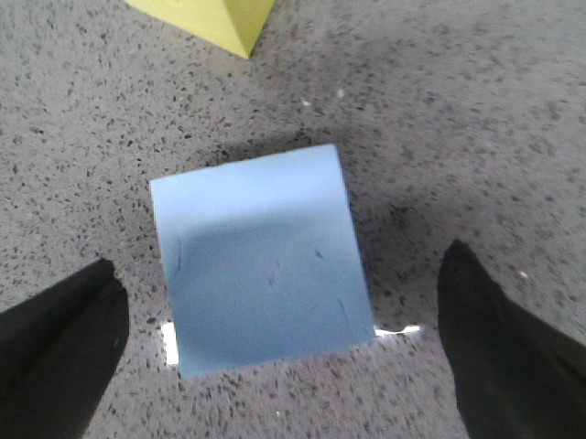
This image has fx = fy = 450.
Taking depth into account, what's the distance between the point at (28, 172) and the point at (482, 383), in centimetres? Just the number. 19.5
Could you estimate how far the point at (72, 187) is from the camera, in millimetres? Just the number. 197
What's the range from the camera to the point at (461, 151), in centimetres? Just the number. 19.0
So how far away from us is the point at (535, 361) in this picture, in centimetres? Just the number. 7.0
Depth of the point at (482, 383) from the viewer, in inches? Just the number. 3.3
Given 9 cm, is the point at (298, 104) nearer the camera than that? no
